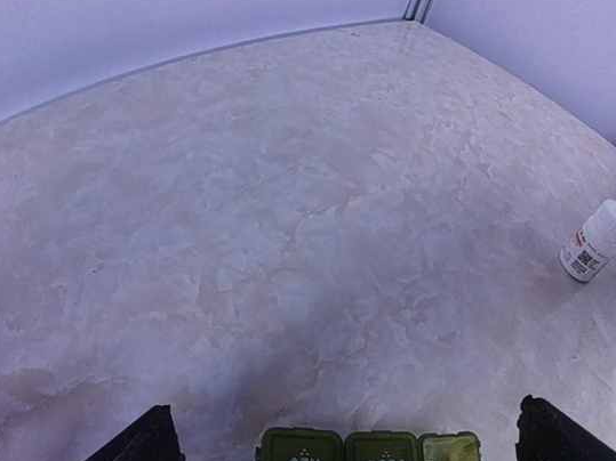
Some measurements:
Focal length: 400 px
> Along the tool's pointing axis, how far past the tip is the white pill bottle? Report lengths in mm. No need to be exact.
about 145 mm
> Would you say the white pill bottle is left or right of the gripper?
right
